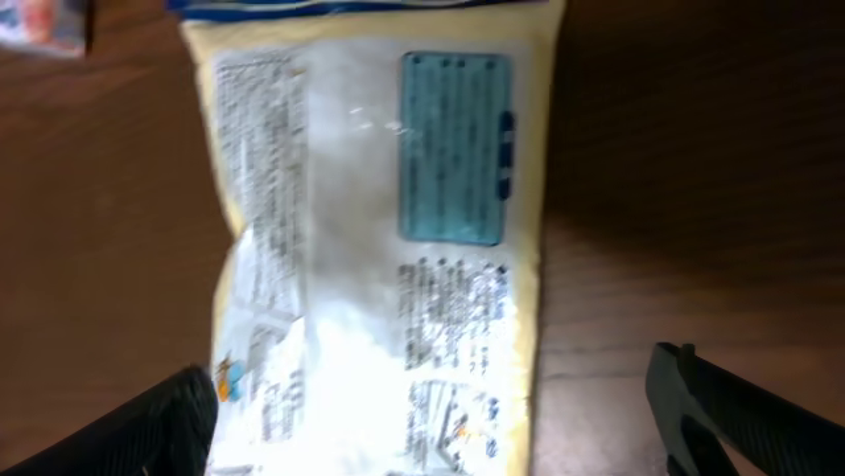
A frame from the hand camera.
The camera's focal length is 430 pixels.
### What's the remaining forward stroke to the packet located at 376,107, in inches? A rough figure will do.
3

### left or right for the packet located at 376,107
left

